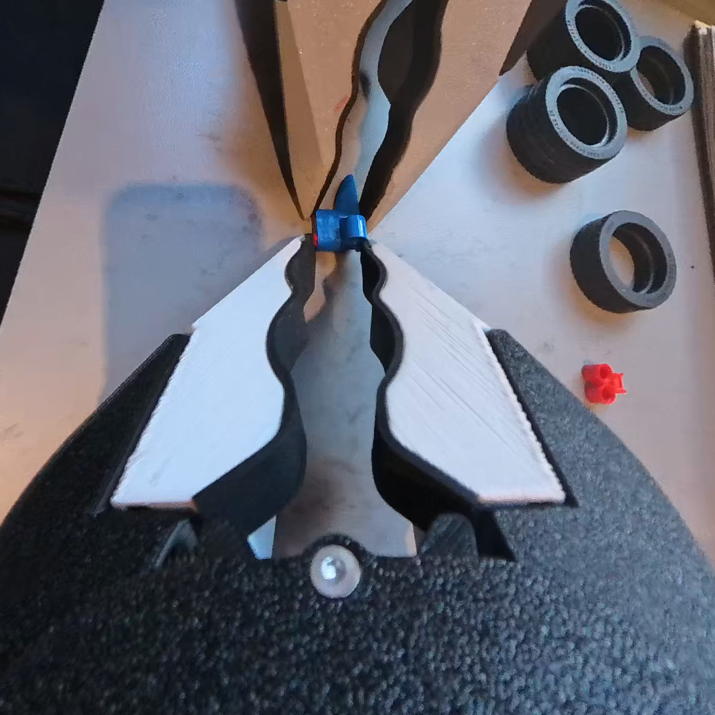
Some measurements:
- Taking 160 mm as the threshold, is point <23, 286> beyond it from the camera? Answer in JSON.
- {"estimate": false}
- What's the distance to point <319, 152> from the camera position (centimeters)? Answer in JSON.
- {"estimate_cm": 12.2}
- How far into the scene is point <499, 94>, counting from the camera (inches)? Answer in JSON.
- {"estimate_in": 7.2}
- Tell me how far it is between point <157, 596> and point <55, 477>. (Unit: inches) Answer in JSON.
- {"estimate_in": 1.1}
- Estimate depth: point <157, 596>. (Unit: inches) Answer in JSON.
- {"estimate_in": 2.1}
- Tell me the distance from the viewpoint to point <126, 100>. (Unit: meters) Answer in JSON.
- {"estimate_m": 0.130}
